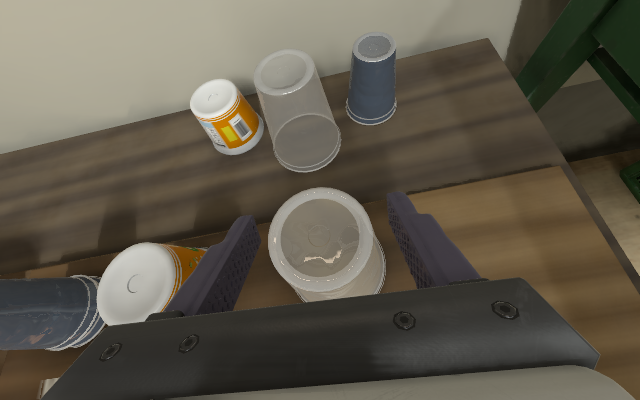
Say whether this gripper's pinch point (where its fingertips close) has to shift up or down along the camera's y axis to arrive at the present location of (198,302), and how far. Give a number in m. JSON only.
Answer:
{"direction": "down", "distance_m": 0.026}

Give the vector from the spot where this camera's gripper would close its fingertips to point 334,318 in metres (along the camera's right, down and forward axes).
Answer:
(0.003, 0.016, -0.094)

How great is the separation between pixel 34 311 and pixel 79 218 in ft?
0.595

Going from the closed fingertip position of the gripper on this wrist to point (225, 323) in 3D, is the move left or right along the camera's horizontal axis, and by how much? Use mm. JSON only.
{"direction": "left", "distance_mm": 24}

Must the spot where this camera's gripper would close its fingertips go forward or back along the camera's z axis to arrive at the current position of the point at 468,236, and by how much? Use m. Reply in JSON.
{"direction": "forward", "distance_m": 0.098}

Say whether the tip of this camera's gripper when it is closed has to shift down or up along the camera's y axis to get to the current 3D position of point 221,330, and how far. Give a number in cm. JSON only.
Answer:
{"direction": "down", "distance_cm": 2.1}

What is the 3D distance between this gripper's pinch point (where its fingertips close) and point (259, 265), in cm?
12.9

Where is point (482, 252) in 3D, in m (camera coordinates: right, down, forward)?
(0.158, 0.051, 0.243)

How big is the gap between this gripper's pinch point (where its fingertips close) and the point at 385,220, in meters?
0.118

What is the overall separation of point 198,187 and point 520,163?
39.3cm

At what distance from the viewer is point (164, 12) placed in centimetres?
29.3

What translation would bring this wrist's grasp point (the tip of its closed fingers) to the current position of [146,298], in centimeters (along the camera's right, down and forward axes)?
(-12.1, 5.7, 2.2)

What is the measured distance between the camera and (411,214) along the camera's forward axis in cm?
11.6

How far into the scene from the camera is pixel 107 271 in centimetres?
18.5

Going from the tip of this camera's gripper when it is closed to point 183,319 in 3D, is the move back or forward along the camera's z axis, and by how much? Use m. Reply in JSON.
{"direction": "back", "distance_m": 0.085}

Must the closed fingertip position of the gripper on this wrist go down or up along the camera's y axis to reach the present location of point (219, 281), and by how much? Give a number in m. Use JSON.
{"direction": "down", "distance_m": 0.022}

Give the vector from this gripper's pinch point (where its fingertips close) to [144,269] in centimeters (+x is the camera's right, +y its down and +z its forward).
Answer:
(-12.8, 4.0, 3.0)

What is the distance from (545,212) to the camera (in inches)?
9.78

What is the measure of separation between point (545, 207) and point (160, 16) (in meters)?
0.472

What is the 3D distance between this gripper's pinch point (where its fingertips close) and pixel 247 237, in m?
0.044
